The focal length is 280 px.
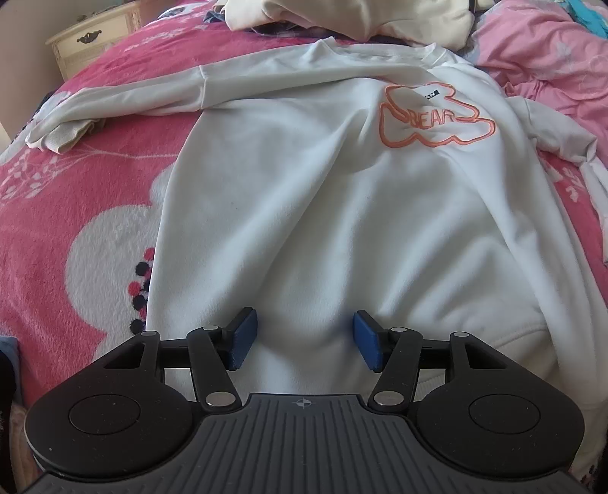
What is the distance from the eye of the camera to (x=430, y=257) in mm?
160

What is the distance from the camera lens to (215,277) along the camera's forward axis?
153 mm

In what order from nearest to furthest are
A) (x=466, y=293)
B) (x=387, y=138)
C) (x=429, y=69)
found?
(x=466, y=293) → (x=387, y=138) → (x=429, y=69)

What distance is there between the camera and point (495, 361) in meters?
0.068

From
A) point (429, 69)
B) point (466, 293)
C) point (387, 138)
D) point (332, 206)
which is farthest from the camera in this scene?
point (429, 69)

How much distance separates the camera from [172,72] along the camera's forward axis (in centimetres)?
30.8

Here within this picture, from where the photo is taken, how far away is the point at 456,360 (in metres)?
0.072

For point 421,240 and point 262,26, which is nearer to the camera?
point 421,240

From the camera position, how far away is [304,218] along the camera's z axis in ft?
0.571

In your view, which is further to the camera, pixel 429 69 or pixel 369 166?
pixel 429 69

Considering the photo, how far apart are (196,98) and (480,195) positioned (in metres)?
0.268

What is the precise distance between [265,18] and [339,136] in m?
0.319

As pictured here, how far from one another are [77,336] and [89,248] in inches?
2.59

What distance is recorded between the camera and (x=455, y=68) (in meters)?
0.303

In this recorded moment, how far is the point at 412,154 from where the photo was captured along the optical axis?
0.215 metres

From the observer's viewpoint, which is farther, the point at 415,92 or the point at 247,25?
the point at 247,25

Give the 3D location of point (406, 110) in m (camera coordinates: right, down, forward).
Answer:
(0.094, -0.130, 0.229)

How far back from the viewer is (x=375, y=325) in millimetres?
116

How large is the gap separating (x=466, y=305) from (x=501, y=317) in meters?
0.024

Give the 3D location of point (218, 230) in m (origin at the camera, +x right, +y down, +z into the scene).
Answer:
(-0.055, -0.013, 0.173)

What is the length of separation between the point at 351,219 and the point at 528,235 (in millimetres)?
124

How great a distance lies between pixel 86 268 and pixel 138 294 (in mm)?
53

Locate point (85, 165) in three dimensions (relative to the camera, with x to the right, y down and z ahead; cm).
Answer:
(-21.3, -8.2, 20.6)
